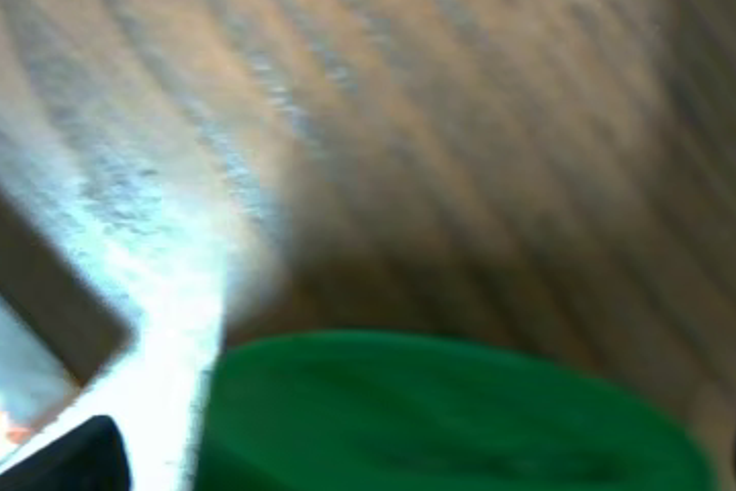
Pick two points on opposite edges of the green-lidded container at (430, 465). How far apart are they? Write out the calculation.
Real span ~ 9.3 cm
Edges: (201, 461), (706, 461)
Apparent span = 706 - 201 = 505 px
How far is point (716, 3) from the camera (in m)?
0.121
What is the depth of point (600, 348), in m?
0.126
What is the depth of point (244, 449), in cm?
10.4
